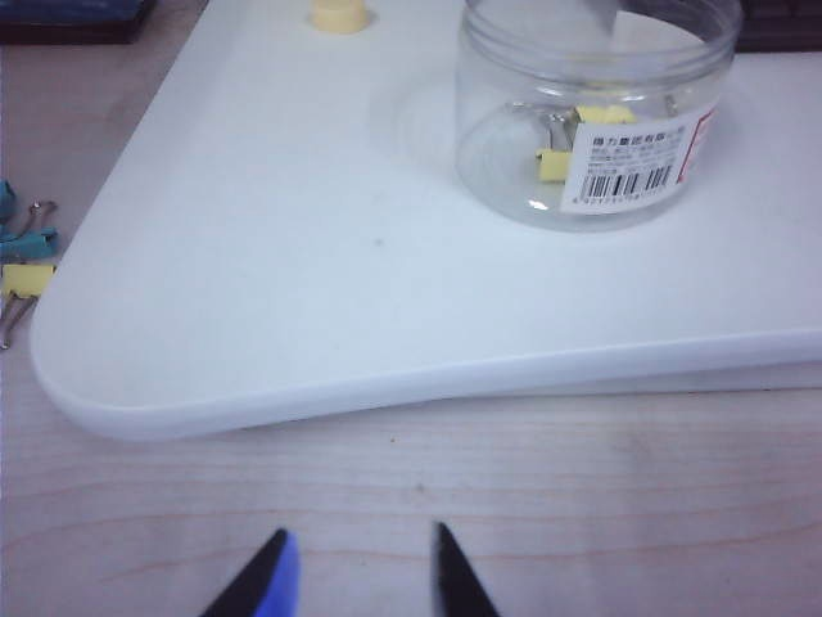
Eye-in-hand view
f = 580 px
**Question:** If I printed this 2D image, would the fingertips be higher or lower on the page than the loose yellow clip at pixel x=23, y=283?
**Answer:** Lower

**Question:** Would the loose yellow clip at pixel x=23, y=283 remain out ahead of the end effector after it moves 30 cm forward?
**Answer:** No

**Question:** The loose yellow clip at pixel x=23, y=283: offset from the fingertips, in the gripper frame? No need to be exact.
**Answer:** 18 cm to the left, 5 cm down, 19 cm forward

